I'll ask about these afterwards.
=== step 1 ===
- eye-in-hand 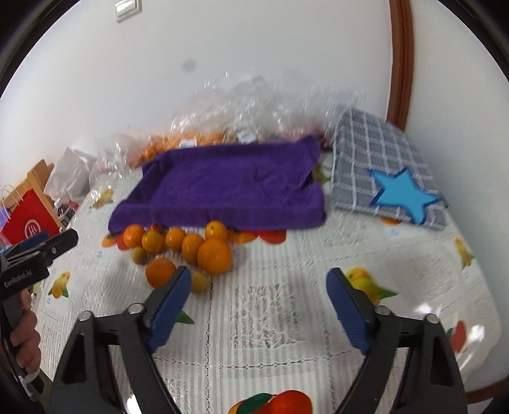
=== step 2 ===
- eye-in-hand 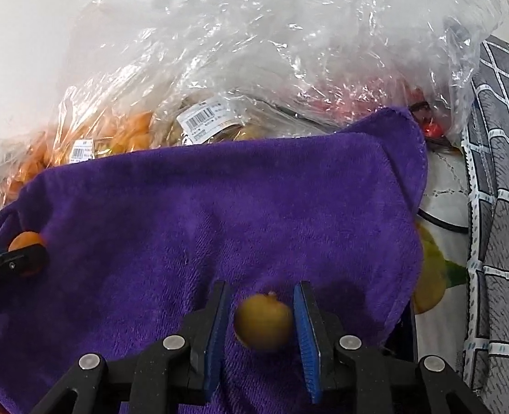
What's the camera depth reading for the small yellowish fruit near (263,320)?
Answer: 11.1 cm
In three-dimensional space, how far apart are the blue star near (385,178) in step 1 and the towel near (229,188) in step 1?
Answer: 30.1 cm
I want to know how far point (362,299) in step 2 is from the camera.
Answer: 12.2 cm
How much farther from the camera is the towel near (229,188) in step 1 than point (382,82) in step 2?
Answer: 17.7 cm
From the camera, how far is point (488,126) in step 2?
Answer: 12.8 cm
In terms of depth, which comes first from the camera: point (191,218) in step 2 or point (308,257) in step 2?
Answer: point (308,257) in step 2
